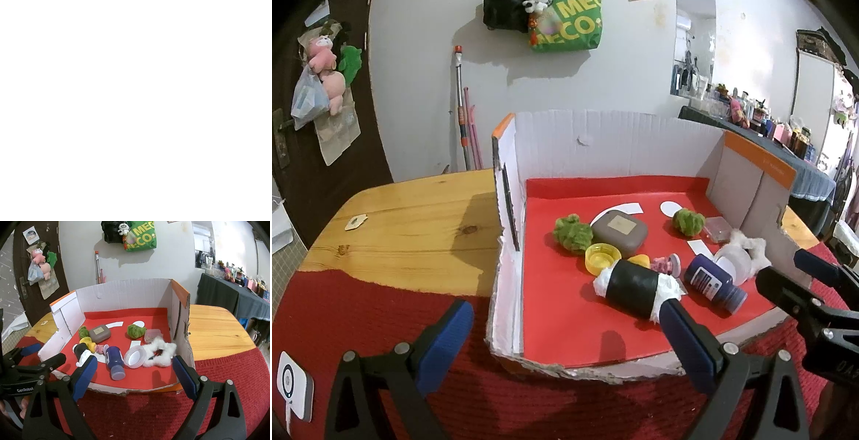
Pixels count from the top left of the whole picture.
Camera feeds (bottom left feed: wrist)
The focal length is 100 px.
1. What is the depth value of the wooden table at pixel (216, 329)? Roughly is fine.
approximately 22 centimeters
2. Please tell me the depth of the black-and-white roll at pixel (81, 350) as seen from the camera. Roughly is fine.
approximately 17 centimeters
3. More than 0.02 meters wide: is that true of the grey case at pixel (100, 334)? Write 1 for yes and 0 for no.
1
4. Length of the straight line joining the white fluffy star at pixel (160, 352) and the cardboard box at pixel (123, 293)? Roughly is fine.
approximately 18 centimeters
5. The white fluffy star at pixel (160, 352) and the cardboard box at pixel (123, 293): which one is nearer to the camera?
the white fluffy star
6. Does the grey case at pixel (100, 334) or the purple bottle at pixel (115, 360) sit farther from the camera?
the grey case
